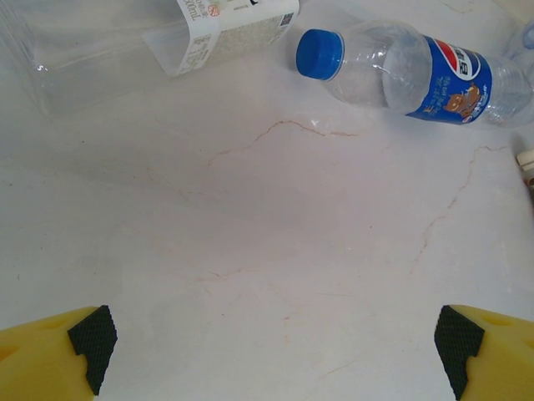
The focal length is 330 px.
What's the approach-axis offset to the blue label at (456,99) from the fingertips?
1. 0.197 meters
2. 0.295 meters
3. 0.087 meters
4. 0.131 meters
Answer: 1.
vertical gripper-frame offset to the blue label at (456,99)?
1. 0.032 meters up
2. 0.032 meters down
Answer: 1.
So is the blue label at (456,99) left of the fingers, or right of them?
1. right
2. left
Answer: 1.
Please give the horizontal and the vertical move that line up the jaws with the white printed label at (227,28).
1. 0.023 meters to the right; 0.079 meters up
2. 0.023 meters to the right; 0.079 meters down
3. 0.023 meters to the left; 0.079 meters up
4. 0.023 meters to the left; 0.079 meters down
Answer: 3.
distance from camera to the blue-labelled bottle at (379,63)?
1. 0.228 meters
2. 0.148 meters
3. 0.062 meters
4. 0.096 meters
Answer: 1.
